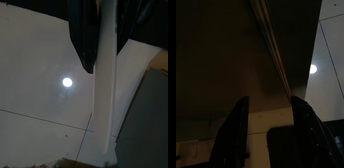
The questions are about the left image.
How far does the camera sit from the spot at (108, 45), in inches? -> 2.8 in
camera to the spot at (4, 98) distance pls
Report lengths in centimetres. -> 60.7 cm
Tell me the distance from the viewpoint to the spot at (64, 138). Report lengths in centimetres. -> 66.5 cm
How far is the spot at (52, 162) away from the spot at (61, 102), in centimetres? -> 36.1 cm
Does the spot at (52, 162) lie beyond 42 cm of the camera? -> Yep
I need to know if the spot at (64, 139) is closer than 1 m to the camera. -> Yep
